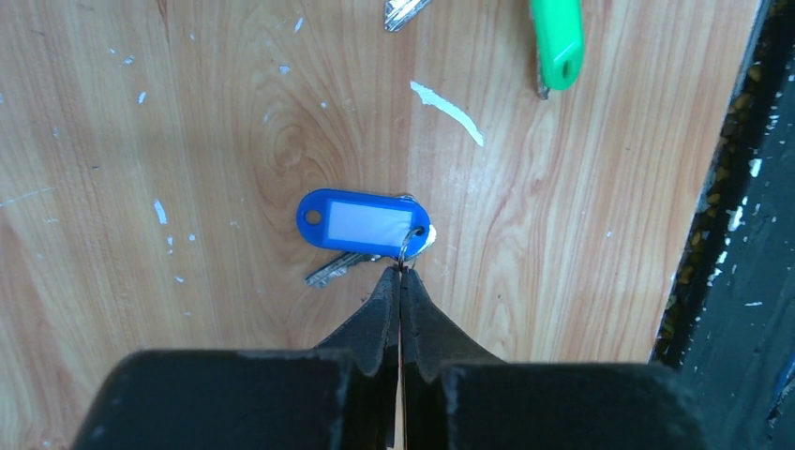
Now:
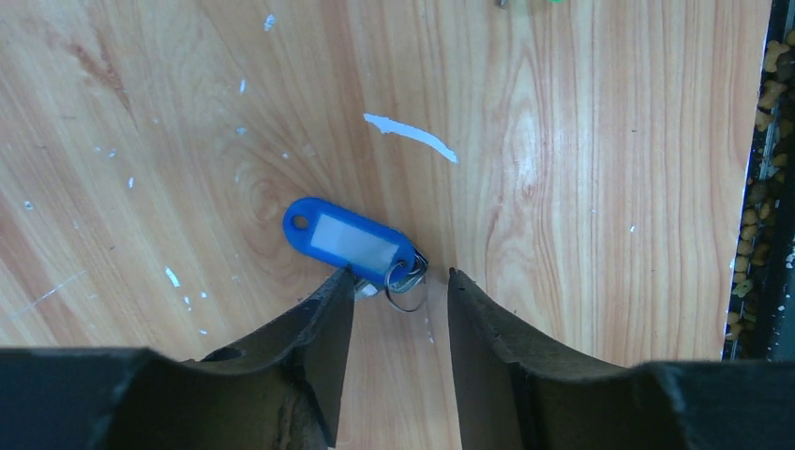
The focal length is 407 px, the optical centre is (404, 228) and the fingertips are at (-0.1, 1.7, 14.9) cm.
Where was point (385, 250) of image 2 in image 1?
[401, 223]
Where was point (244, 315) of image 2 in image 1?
[232, 266]
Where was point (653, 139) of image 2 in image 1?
[640, 159]
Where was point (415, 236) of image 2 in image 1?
[430, 208]
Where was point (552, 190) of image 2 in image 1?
[555, 188]
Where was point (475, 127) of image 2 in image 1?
[506, 117]
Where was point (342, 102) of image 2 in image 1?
[394, 65]
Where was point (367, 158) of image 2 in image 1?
[404, 125]
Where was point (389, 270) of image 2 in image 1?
[404, 237]
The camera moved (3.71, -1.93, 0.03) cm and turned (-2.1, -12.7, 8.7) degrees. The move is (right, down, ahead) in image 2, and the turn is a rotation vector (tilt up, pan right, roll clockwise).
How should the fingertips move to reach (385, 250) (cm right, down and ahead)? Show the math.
Match in image 1: (401, 223)
Lens distortion: small
With the camera's turn undone = (401, 223) rotated by (2.1, 12.7, -8.7) degrees = (490, 201)
Disparity in x = 490 - 385 = 105 px
Pixels from centre = 490 - 404 = 86 px
Depth = (focal length * move right - pixels from centre * move ahead) / disparity = (407 * 3.71 - 86 * 0.03) / 105 = (1509.97 - 2.58) / 105 = 1507.39 / 105 = 14.4 cm
Right of the camera = (x - centre x) * depth / focal length = (385 - 404) * 14.4 / 407 = -0.7 cm
Down from the camera = (y - centre y) * depth / focal length = (250 - 228) * 14.4 / 407 = 0.8 cm
Offset = (right, down, depth) - fingertips = (-0.7, 0.8, 14.4) - (-0.1, 1.7, 14.9) = (-0.6, -0.9, -0.5) cm
Between the fingers? maybe
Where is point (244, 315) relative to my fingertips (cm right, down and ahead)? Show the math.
Match in image 1: (232, 266)
Lens distortion: small
With the camera's turn undone = (232, 266) rotated by (2.1, 12.7, -8.7) degrees = (337, 266)
Disparity in x = 337 - 244 = 93 px
Pixels from centre = 337 - 404 = -67 px
Depth = (focal length * move right - pixels from centre * move ahead) / disparity = (407 * 3.71 - (-67) * 0.03) / 93 = (1509.97 - (-2.01)) / 93 = 1511.98 / 93 = 16.3 cm
Right of the camera = (x - centre x) * depth / focal length = (244 - 404) * 16.3 / 407 = -6.4 cm
Down from the camera = (y - centre y) * depth / focal length = (315 - 228) * 16.3 / 407 = 3.5 cm
Offset = (right, down, depth) - fingertips = (-6.4, 3.5, 16.3) - (-0.1, 1.7, 14.9) = (-6.3, 1.8, 1.4) cm
Between the fingers? no
